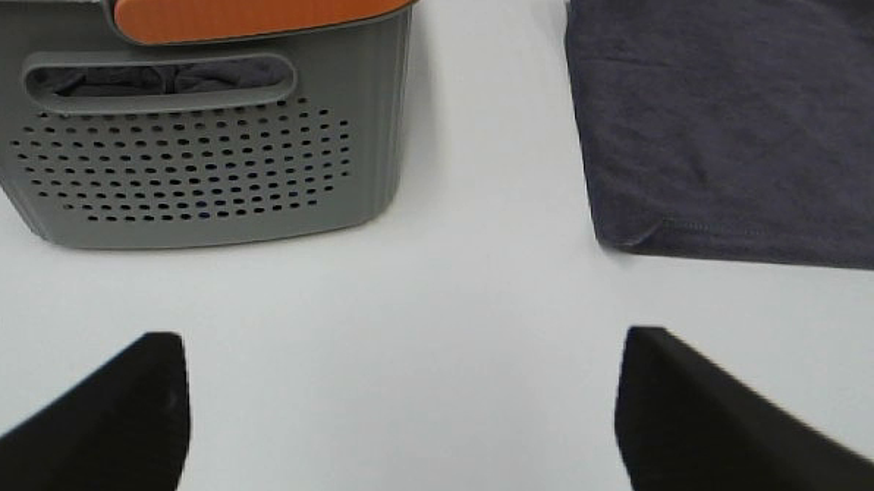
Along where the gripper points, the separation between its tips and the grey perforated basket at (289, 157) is 269 mm.
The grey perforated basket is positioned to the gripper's left.
